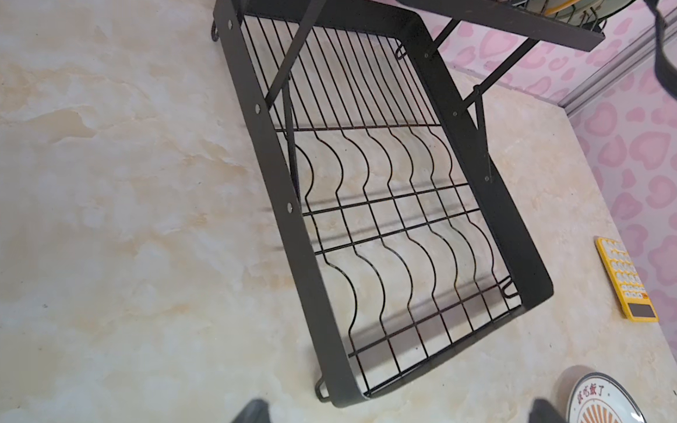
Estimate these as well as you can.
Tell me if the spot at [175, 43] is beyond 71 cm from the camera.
No
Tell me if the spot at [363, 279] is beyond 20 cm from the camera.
Yes
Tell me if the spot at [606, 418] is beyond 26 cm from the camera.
Yes
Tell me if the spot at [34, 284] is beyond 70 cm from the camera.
No
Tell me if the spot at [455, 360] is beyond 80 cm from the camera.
No
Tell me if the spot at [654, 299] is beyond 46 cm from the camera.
Yes
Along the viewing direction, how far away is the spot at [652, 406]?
52.1 cm
